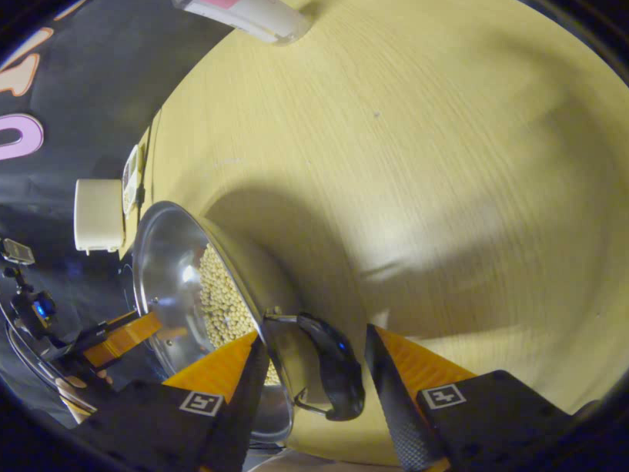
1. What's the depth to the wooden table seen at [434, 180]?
I'd estimate 13.4cm.
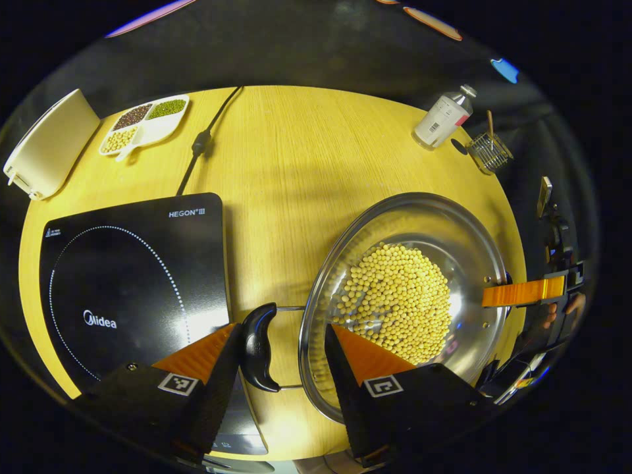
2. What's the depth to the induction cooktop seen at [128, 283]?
I'd estimate 11.6cm.
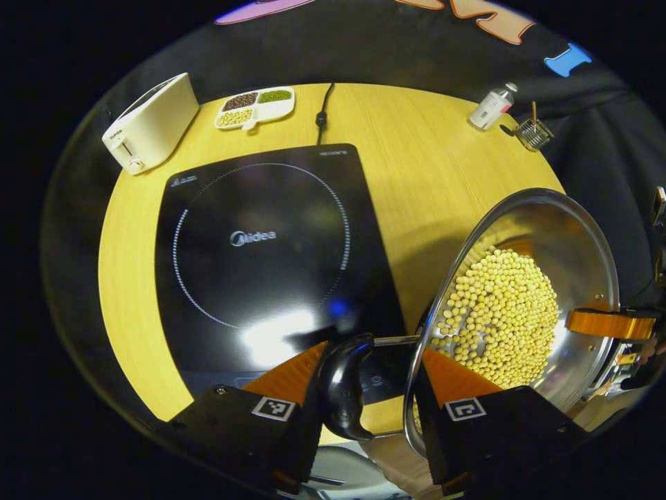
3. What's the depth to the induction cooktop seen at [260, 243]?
I'd estimate 21.5cm.
